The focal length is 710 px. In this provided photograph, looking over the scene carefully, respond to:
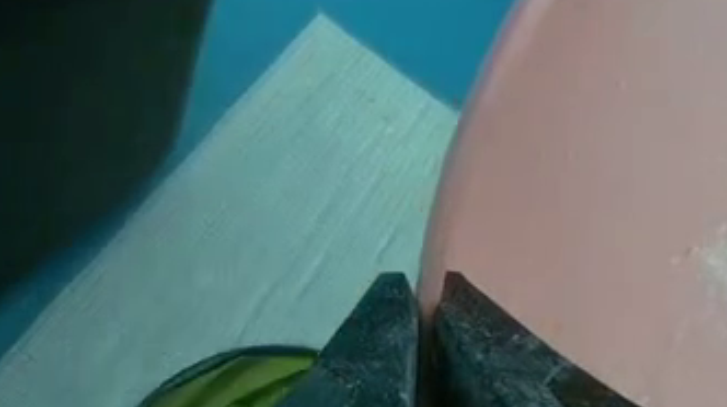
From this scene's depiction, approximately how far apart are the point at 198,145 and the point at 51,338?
10.2 cm

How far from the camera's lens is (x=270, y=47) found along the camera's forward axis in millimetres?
357

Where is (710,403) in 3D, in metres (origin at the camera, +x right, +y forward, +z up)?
(0.065, 0.132, -0.037)

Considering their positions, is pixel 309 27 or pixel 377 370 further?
pixel 309 27

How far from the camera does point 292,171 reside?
0.328 m

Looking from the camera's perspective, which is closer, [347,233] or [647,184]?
[647,184]

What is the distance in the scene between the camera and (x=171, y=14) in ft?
0.666

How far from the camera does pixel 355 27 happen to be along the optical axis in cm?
38.5

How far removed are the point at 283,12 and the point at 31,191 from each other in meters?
0.192

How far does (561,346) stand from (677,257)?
0.081ft

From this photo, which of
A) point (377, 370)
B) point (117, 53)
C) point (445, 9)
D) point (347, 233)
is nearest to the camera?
point (377, 370)

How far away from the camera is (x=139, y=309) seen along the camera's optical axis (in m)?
0.277

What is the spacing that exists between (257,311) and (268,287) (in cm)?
1.2

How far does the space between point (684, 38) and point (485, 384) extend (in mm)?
69

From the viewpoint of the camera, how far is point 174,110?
0.842ft

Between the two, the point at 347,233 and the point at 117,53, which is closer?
the point at 117,53

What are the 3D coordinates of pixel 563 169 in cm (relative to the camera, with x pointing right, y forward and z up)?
(3.1, 10.9, 0.5)

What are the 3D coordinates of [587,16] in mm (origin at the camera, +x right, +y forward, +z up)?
(33, 103, 27)

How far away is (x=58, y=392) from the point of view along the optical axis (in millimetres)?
254

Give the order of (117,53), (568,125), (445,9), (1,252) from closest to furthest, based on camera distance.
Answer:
1. (568,125)
2. (117,53)
3. (1,252)
4. (445,9)

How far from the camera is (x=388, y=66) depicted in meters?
0.381

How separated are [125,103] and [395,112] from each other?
0.173m

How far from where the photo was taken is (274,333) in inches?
11.46
